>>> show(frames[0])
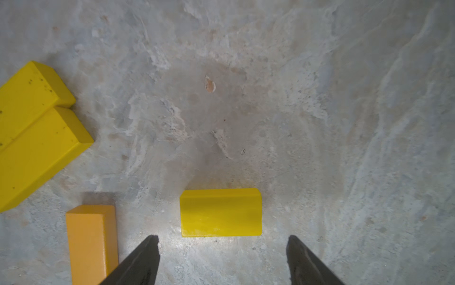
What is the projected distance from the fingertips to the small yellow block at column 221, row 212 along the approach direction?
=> 0.021m
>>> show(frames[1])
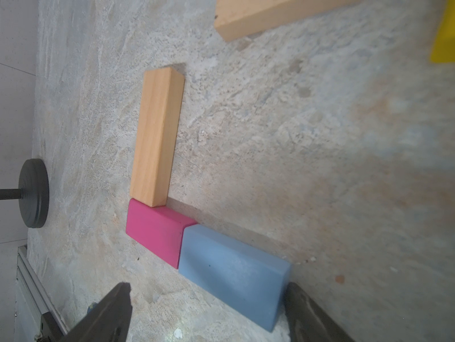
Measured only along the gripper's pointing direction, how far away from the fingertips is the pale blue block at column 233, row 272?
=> 0.006m
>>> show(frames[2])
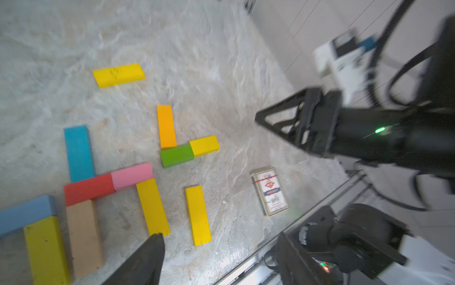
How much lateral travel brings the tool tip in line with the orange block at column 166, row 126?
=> Left: 0.112m
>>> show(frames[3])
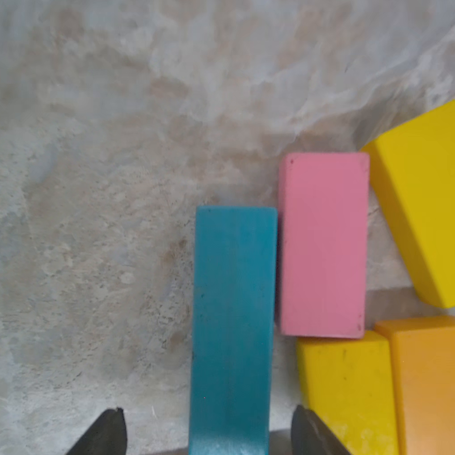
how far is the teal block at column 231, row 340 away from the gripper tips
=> 0.025m
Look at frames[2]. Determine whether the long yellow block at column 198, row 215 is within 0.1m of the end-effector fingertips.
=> No
